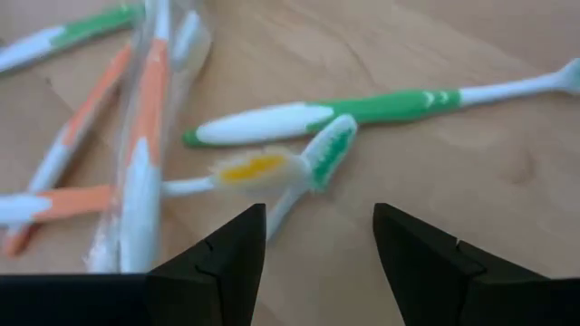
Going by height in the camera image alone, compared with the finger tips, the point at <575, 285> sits lower.
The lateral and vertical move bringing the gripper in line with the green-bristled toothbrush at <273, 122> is 1.8 cm left and 2.9 cm up.
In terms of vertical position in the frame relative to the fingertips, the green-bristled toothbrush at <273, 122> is further up.
